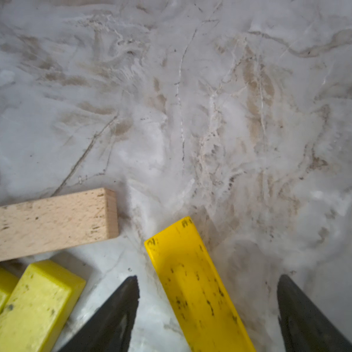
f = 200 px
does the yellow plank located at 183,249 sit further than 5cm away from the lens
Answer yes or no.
yes
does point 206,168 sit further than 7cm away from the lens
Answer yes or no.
yes
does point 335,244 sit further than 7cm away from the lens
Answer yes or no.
yes
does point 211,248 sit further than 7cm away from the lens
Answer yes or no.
yes
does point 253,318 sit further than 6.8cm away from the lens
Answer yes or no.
yes
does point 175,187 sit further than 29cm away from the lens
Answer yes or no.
no
